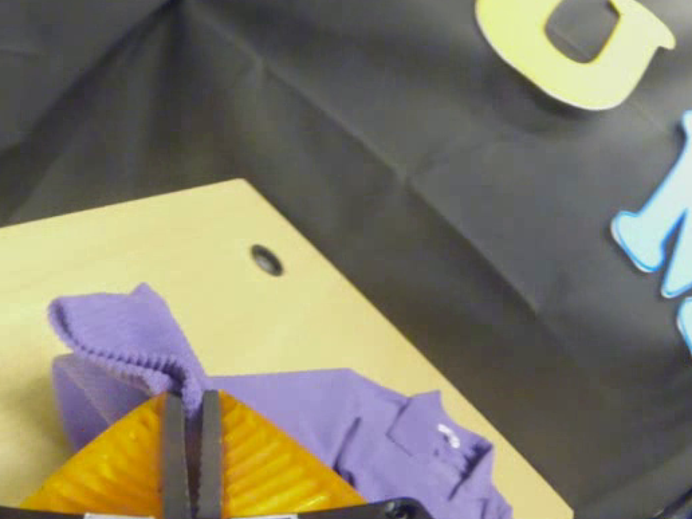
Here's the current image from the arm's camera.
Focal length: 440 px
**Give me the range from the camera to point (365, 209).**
74.2 centimeters or so.

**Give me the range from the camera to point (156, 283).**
39.0 centimeters or so.

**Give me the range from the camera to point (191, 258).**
46.1 centimeters or so.

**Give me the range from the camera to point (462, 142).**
67.7 centimeters or so.

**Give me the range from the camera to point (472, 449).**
59.4 centimeters or so.

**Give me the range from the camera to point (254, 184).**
80.0 centimeters or so.

